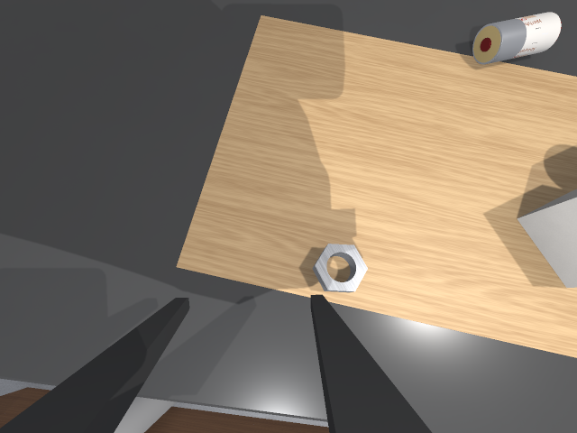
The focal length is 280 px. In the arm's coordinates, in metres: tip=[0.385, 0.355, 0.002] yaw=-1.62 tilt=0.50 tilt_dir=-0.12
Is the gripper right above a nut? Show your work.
Nut: at (352, 262)
Spot straight below the gripper: (258, 302)
Gap right in the picture ~ 0.069 m
Gap up in the picture ~ 0.024 m
Picture right, in the arm's axes = (cos(yaw), sin(yaw)) = (cos(-1.62), sin(-1.62)) = (-0.049, -0.999)
Picture up, in the arm's axes = (-sin(yaw), cos(yaw)) = (0.999, -0.049)
Move = gap right * picture right + gap up * picture up = 0.069 * (-0.049, -0.999) + 0.024 * (0.999, -0.049) = (0.021, -0.070) m
New position = tip + move = (0.385, 0.355) + (0.021, -0.070) = (0.406, 0.285) m
Length of the move = sqrt(0.021**2 + (-0.070)**2) = 0.073 m
Lined up (within 0.02 m)? 0.073 >= 0.02, so no
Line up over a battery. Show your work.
Battery: at (516, 38)
Spot straight below the gripper: (258, 302)
Gap right in the picture ~ 0.228 m
Gap up in the picture ~ 0.216 m
Picture right, in the arm's axes = (cos(yaw), sin(yaw)) = (cos(-1.62), sin(-1.62)) = (-0.049, -0.999)
Picture up, in the arm's axes = (-sin(yaw), cos(yaw)) = (0.999, -0.049)
Move = gap right * picture right + gap up * picture up = 0.228 * (-0.049, -0.999) + 0.216 * (0.999, -0.049) = (0.205, -0.238) m
New position = tip + move = (0.385, 0.355) + (0.205, -0.238) = (0.590, 0.117) m
Length of the move = sqrt(0.205**2 + (-0.238)**2) = 0.314 m
Lined up to begin with (within 0.02 m)? 0.314 >= 0.02, so no
